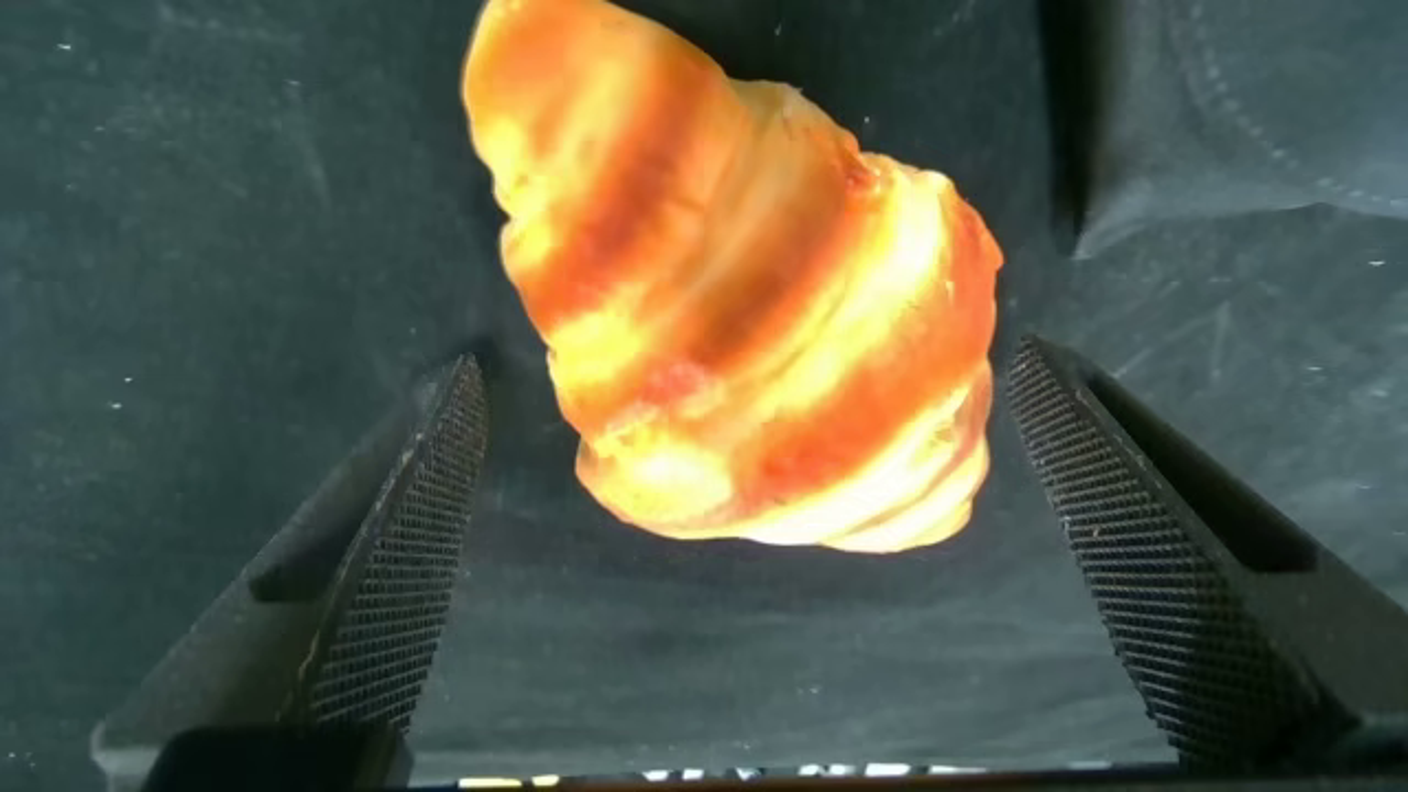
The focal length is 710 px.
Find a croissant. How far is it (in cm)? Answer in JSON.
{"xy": [738, 287], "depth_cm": 9.9}
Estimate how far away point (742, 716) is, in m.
0.295
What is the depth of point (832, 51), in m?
0.113
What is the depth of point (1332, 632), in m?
0.067
